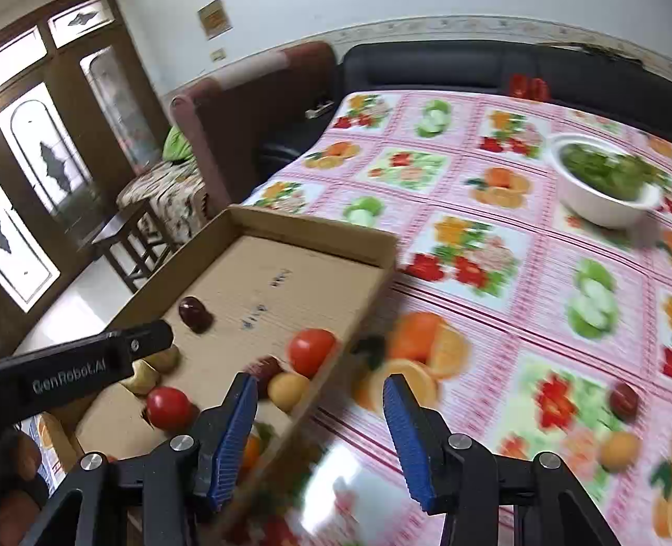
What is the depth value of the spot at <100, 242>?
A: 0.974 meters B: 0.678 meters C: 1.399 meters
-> C
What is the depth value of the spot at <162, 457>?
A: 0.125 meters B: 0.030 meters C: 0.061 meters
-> C
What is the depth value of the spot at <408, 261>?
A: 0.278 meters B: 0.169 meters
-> A
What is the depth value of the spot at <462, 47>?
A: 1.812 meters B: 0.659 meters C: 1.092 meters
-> C
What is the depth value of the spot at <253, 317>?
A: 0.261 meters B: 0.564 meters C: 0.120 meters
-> A
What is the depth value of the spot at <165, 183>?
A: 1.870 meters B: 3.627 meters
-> A
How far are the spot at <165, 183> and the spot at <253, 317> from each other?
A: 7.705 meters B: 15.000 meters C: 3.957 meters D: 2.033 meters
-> D
